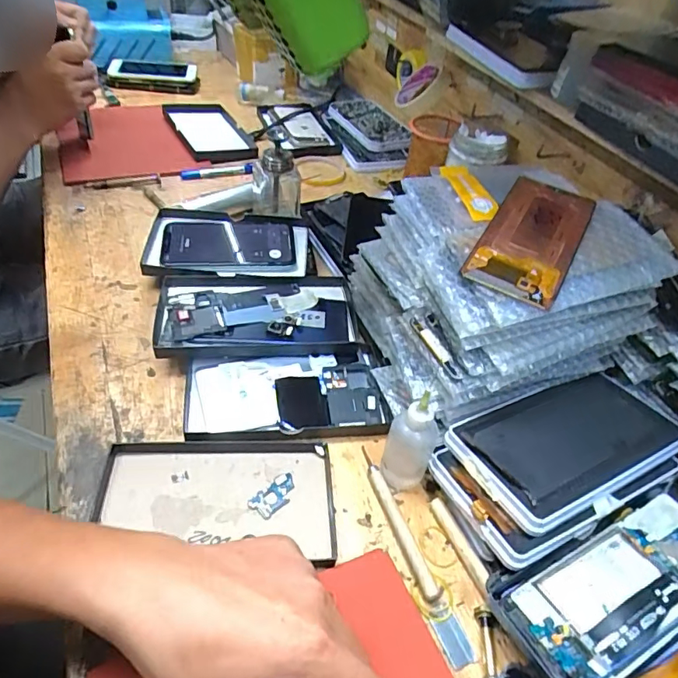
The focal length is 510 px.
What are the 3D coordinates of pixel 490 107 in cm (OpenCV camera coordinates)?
(20.3, -31.1, 68.6)

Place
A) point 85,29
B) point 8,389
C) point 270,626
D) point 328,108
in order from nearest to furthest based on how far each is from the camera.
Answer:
point 270,626, point 85,29, point 8,389, point 328,108

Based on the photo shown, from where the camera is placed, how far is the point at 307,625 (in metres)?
0.244

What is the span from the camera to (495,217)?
0.425 meters

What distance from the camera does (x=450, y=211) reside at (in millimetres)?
448

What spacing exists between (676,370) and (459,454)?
0.671 feet

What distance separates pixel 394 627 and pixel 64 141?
0.877 m

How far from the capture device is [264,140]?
0.836m

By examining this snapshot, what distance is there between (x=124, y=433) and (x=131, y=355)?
0.093m

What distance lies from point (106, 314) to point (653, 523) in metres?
0.524

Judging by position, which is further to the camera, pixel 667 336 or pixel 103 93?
pixel 103 93

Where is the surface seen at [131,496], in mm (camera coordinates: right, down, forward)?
(-157, 119, 386)

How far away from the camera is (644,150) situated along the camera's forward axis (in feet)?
1.432

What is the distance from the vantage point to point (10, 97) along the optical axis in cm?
75.0

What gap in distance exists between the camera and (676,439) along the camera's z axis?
0.408 meters

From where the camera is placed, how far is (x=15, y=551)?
0.264m

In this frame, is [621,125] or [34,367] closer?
[621,125]

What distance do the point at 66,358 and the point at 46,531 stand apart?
252 millimetres

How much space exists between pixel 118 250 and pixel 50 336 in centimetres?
15.4

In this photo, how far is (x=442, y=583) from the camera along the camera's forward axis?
0.371 metres

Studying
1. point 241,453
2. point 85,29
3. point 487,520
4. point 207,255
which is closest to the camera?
point 487,520

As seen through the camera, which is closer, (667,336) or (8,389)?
(667,336)

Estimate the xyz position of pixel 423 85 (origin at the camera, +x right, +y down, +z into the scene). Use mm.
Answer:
(126, -378, 764)
